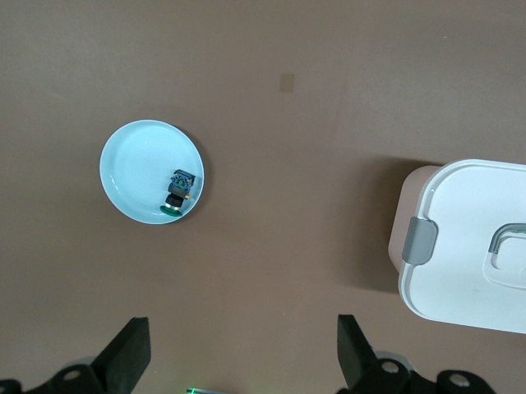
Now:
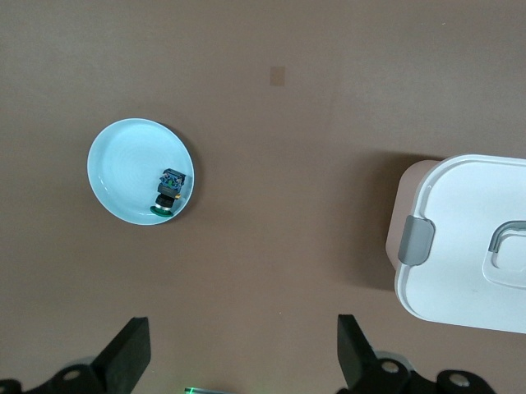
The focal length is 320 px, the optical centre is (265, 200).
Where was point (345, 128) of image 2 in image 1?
[351, 133]
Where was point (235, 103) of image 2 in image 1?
[245, 108]
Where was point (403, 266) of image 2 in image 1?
[407, 265]
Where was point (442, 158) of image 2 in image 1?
[444, 163]
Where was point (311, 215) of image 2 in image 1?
[316, 217]
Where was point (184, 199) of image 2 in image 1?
[193, 200]
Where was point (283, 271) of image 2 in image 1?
[287, 272]
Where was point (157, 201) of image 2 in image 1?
[167, 201]
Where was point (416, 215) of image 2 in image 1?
[420, 216]
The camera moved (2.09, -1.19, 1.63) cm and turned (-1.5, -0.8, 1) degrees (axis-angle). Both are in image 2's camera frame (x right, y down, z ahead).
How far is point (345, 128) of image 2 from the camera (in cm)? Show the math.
Same point in image 1: (351, 133)
Lens distortion: small
Without the rotation = (351, 133) rotated by (1.5, 0.8, -1) degrees = (355, 122)
Parallax in x = 355 − 345 = 10 px
Pixels from centre = 355 − 265 = 90 px
Depth = (focal length × move right − pixels from centre × move ahead) / parallax = (320 × 2.09 − 90 × 1.63) / 10 = (668.8 − 146.7) / 10 = 522.1 / 10 = 52.2 cm
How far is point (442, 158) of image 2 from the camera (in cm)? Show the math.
Same point in image 1: (444, 163)
Lens distortion: small
Without the rotation = (444, 163) rotated by (1.5, 0.8, -1) degrees = (450, 151)
Parallax in x = 450 − 442 = 8 px, too small to triangulate
Depth ≈ 53.3 cm
